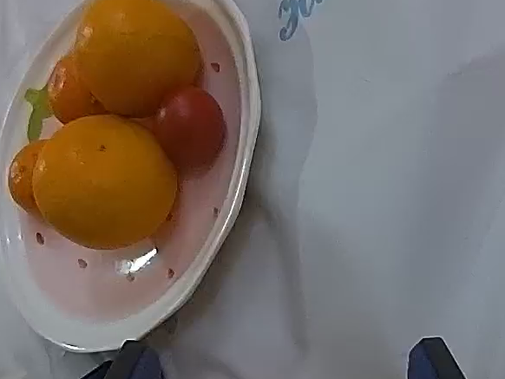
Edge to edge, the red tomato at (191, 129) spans 0.03 m.
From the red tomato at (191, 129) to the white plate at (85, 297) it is 0.11 m.
